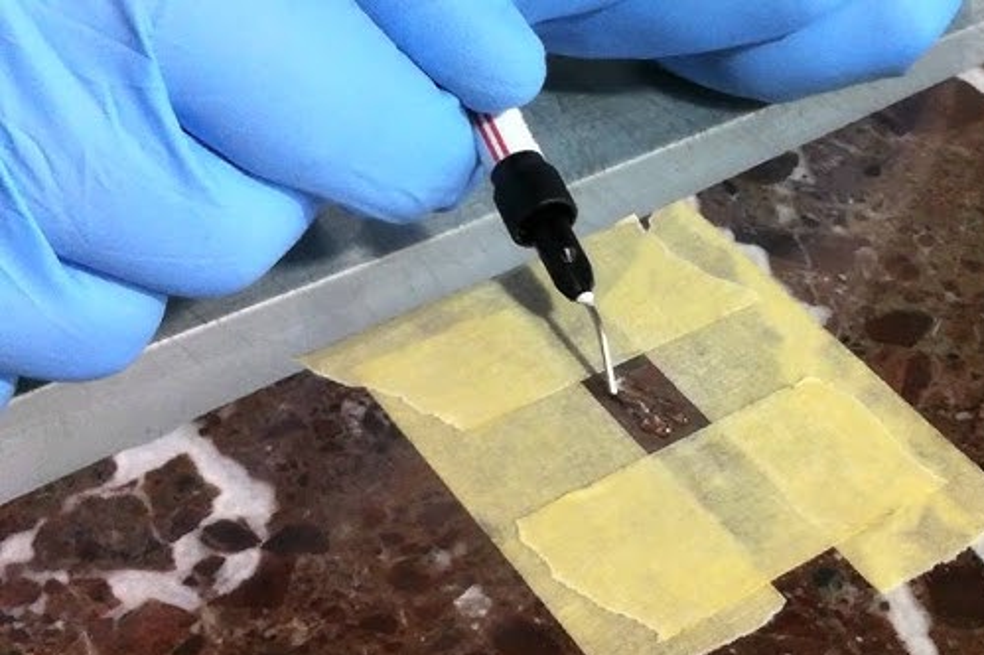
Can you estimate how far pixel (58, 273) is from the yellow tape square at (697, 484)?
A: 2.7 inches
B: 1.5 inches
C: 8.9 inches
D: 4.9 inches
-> D
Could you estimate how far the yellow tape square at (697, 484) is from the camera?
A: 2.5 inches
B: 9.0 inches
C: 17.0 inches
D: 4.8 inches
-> C
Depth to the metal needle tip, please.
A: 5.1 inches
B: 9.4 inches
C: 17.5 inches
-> C
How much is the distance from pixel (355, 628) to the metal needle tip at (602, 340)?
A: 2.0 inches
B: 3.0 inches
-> B
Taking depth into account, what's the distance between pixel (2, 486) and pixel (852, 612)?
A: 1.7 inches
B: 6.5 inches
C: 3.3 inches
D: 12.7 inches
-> B
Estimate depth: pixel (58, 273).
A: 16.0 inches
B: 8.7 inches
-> A
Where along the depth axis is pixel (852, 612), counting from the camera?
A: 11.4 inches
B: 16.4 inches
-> B
